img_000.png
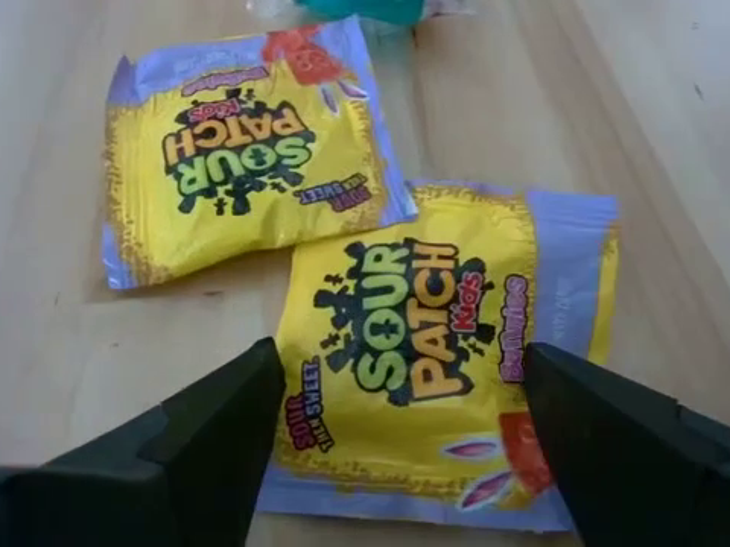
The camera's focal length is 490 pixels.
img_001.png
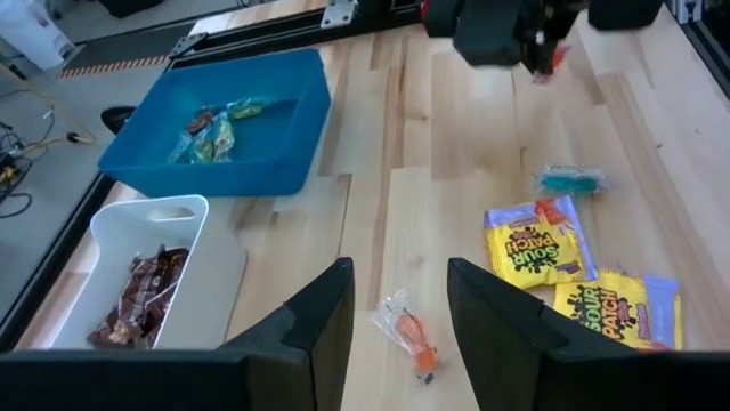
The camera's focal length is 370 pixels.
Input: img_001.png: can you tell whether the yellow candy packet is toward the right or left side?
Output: right
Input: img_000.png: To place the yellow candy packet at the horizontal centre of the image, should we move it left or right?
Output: right
